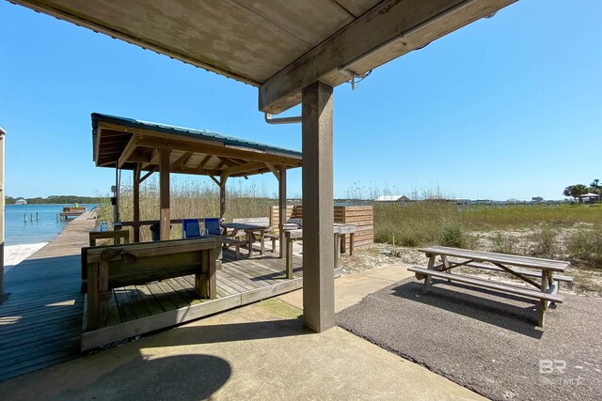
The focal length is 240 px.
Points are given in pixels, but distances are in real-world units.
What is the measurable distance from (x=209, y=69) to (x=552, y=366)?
4.19 m

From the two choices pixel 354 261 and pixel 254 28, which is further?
pixel 354 261

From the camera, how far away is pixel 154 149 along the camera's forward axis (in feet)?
15.8

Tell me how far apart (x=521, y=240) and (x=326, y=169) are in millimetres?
7116

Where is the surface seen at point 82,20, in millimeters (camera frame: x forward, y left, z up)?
(1946, 1745, 1441)

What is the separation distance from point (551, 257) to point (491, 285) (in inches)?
161

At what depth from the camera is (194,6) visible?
1.84m

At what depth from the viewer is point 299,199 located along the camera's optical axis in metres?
12.2

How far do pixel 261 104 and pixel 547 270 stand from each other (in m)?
4.26

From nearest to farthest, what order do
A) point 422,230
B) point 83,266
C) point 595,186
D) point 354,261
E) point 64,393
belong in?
point 64,393
point 83,266
point 354,261
point 422,230
point 595,186

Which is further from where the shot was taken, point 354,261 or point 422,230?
point 422,230

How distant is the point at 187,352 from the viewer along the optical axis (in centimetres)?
221

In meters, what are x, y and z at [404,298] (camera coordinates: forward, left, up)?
(3.47, -1.48, -1.39)

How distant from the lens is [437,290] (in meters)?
3.77

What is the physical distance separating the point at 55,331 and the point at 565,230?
38.6 feet

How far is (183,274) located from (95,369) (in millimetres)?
1059

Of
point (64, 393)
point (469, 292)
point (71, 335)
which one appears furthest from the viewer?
point (469, 292)

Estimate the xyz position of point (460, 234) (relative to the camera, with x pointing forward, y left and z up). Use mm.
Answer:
(6793, -4440, -943)

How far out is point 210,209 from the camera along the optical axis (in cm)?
938

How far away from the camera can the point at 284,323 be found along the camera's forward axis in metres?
2.75

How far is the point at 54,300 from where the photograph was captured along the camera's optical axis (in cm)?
326

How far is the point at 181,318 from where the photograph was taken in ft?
8.80

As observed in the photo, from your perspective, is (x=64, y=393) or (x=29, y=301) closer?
(x=64, y=393)
